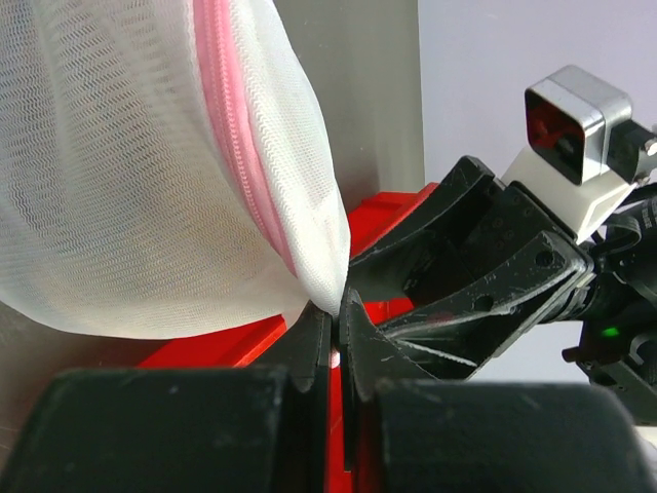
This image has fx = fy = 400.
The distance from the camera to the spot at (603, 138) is 16.9cm.
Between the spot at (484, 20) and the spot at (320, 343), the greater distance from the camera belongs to the spot at (484, 20).
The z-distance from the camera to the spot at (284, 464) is 4.3cm.
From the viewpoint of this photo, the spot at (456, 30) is 53.7cm away.
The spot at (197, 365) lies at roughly 23.4cm from the camera.
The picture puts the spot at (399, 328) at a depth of 19.2cm.
